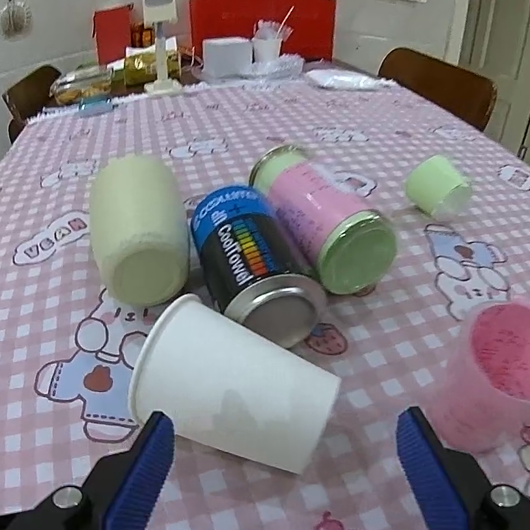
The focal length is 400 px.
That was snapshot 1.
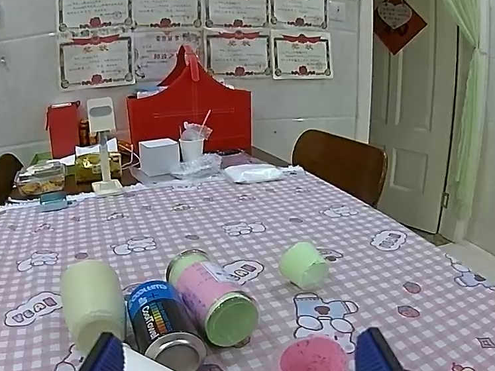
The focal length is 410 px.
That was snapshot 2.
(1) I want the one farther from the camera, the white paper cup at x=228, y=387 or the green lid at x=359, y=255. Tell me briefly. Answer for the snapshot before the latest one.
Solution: The green lid is farther.
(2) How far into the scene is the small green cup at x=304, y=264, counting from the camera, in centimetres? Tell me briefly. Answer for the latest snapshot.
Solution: It's 54.5 cm away.
